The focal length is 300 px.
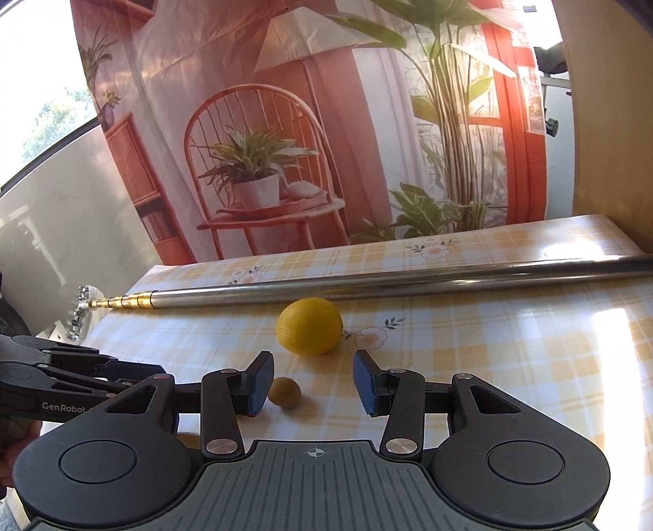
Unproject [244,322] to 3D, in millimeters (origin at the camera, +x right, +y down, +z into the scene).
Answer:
(-82, 45, 359)

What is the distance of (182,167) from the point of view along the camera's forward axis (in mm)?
771

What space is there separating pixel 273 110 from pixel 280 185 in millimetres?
191

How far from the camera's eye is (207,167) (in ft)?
2.468

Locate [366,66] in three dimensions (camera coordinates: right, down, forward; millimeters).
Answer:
(108, -441, 494)

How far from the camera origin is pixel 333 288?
33.2 cm

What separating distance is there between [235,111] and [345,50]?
0.979ft

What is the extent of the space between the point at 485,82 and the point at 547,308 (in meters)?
0.478

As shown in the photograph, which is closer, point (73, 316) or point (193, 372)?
point (193, 372)

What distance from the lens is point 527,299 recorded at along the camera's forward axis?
0.250m

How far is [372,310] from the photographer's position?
31.4 cm

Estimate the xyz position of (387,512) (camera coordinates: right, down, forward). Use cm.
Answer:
(1.2, 3.6, 3.8)

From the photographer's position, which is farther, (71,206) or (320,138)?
(71,206)

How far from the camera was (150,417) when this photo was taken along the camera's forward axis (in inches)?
2.47

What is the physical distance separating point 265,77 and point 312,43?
133 millimetres

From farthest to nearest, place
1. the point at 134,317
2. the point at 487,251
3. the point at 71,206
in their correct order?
the point at 71,206 > the point at 134,317 > the point at 487,251

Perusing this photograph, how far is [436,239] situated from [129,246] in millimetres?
1248

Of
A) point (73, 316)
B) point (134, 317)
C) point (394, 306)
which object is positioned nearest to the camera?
point (394, 306)

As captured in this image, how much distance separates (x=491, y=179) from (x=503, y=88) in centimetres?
20.2

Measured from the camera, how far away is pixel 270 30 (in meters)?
0.483

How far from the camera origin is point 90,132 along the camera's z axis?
0.883 meters

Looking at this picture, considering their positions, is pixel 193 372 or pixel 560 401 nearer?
pixel 560 401

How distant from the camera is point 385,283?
0.310m
